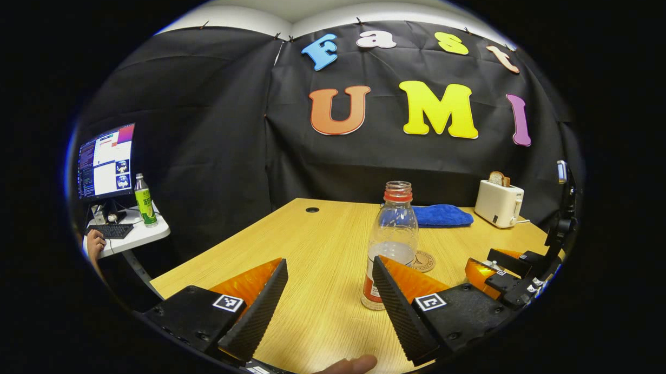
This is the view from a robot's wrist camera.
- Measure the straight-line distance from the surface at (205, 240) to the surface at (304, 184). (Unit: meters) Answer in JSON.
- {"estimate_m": 0.599}
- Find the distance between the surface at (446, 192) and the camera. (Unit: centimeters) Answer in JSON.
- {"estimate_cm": 63.6}
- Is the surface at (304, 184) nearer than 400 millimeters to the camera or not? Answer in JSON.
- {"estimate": false}
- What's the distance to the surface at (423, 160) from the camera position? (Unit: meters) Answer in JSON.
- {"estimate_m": 0.634}
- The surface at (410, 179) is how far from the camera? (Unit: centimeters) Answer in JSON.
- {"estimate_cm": 67.0}
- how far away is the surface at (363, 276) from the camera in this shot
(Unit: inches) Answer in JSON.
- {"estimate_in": 11.2}
